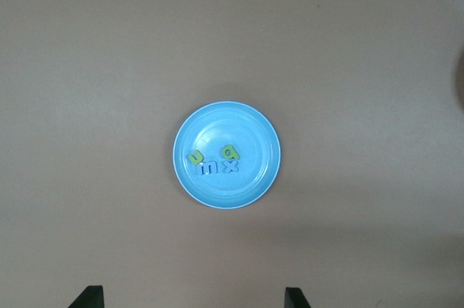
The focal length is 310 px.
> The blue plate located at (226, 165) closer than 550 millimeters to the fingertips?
Yes.
